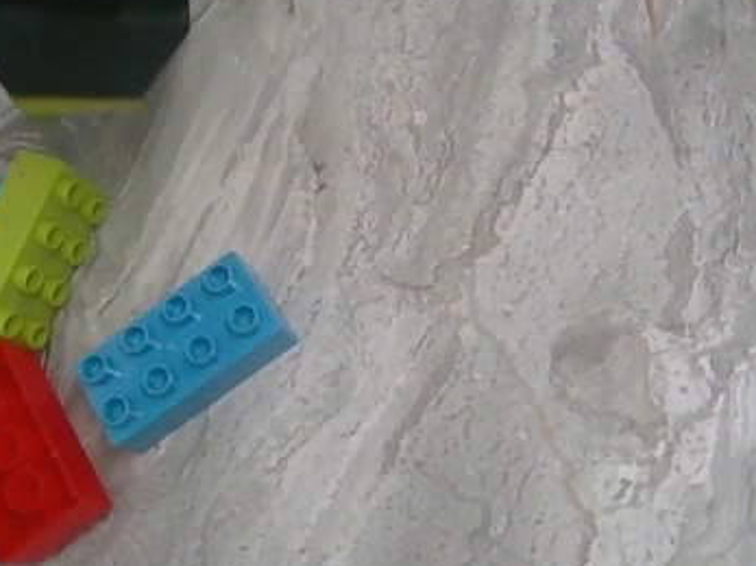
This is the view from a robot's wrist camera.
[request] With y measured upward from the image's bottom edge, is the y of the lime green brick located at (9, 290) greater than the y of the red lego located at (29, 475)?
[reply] yes
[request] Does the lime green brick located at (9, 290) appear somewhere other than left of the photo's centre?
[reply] no
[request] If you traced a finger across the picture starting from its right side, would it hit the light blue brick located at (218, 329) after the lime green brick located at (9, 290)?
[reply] no
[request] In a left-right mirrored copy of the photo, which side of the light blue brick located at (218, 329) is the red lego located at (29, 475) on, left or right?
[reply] right
